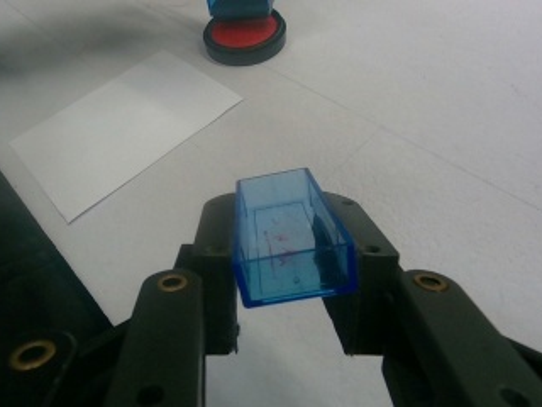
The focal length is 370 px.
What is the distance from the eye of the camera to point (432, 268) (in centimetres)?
19.1

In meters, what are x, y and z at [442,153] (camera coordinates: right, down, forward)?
(0.105, -0.031, 0.232)

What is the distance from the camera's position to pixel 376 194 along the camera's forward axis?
219mm

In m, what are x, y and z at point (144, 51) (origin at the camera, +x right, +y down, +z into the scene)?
(-0.111, -0.134, 0.316)

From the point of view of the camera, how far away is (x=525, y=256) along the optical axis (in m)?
0.193

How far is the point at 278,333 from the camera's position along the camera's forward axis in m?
0.177

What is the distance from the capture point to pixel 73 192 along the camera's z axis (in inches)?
9.15

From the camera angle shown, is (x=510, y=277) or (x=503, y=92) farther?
(x=503, y=92)

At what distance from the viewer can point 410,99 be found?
261 mm

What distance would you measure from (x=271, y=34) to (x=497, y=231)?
211mm

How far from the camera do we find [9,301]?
0.188 meters

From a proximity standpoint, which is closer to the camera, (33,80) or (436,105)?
(436,105)

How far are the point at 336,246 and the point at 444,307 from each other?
22 millimetres

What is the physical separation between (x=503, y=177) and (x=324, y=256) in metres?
0.190

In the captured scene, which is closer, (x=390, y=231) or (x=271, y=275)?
(x=271, y=275)

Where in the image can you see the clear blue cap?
(290, 236)

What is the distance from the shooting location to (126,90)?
288 millimetres

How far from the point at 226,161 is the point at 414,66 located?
6.26 inches
